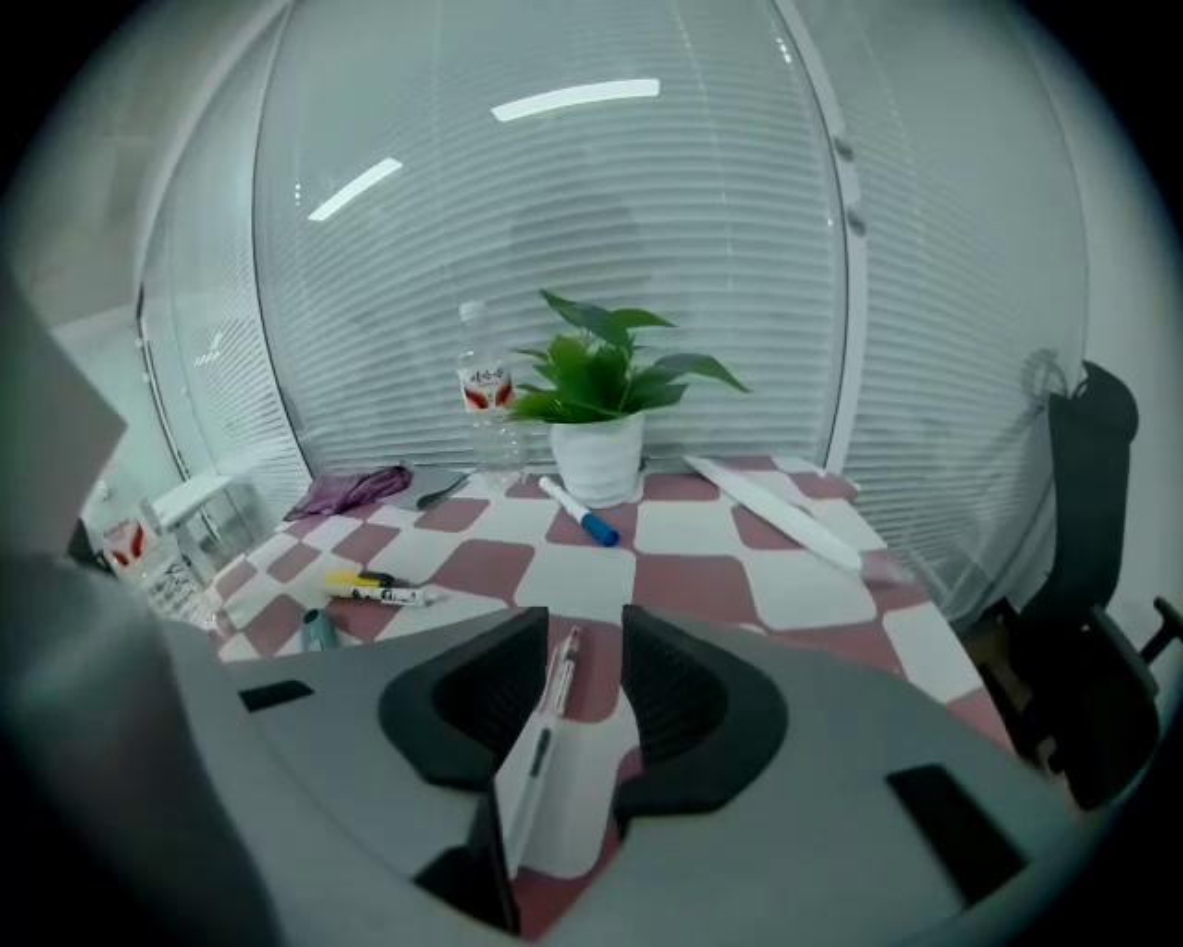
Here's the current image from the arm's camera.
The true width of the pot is 8.1 centimetres.
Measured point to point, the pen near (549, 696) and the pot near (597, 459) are 18.9 centimetres apart.
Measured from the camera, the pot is 25.8 centimetres away.
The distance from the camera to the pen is 12.5 centimetres.
